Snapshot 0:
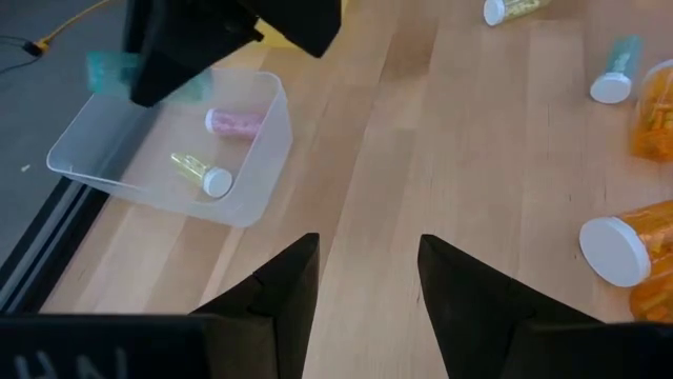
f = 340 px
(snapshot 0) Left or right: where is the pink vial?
left
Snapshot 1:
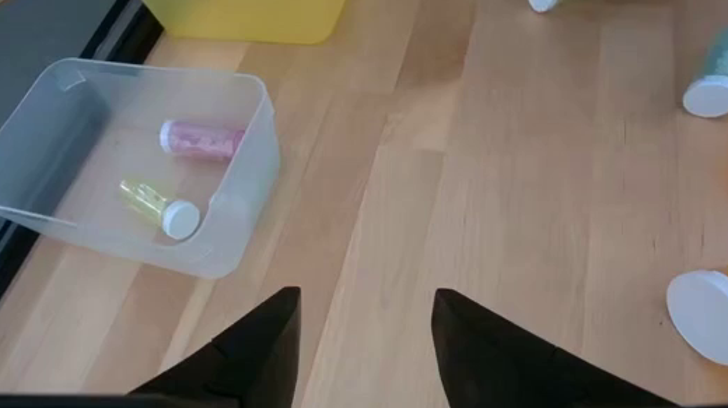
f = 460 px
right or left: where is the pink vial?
left
